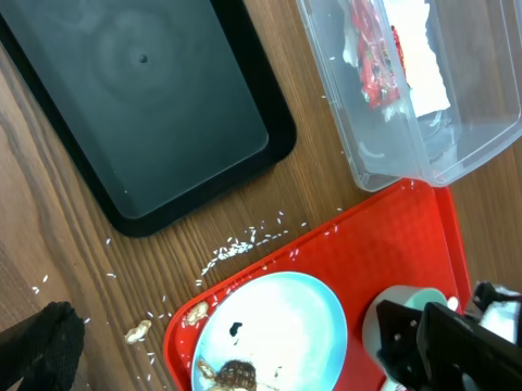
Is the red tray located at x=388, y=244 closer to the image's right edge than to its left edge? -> Yes.
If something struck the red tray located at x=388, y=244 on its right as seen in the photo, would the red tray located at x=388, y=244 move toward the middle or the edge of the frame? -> The middle.
